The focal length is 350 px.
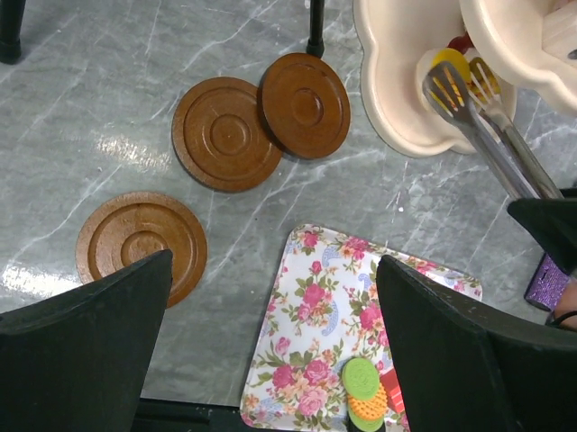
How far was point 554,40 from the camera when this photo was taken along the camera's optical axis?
31.7 centimetres

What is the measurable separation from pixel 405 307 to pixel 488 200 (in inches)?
18.04

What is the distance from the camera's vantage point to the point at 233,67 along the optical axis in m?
0.351

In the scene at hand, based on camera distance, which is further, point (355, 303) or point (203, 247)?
point (355, 303)

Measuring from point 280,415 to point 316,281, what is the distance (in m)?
0.147

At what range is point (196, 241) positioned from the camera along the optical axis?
1.084 ft

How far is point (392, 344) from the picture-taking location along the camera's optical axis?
12.6cm

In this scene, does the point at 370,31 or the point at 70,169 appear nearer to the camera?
the point at 70,169

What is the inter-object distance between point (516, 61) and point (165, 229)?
1.084 ft

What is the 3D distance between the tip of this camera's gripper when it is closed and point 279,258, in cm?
22.6

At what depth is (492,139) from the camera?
0.341 m

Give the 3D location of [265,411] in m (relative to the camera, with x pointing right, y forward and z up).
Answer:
(-0.023, 0.368, -0.204)

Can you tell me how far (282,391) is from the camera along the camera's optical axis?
375 millimetres

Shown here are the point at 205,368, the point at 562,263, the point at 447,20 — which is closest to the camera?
the point at 562,263

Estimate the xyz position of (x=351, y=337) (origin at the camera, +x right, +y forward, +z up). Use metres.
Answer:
(0.074, 0.406, -0.137)

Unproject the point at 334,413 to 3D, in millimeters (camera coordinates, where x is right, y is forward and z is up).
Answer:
(54, 401, -224)

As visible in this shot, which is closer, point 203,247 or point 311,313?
point 203,247

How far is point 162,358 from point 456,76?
0.402 metres

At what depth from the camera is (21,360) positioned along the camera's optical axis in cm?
6.5

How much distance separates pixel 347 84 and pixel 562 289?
0.437 m

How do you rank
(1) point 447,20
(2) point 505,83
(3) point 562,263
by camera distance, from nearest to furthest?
(3) point 562,263, (1) point 447,20, (2) point 505,83

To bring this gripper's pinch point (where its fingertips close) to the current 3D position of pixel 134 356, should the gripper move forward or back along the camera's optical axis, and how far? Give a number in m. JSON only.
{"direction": "back", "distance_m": 0.036}

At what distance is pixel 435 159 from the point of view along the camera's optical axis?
456mm

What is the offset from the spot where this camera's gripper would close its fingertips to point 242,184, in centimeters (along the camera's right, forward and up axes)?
(-3.7, 19.7, 5.0)

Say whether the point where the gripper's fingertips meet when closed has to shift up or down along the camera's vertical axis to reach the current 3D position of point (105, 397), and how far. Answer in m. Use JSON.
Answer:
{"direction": "down", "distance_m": 0.032}

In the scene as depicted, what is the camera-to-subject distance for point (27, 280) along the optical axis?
28.8cm

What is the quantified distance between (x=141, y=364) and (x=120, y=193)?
0.753ft
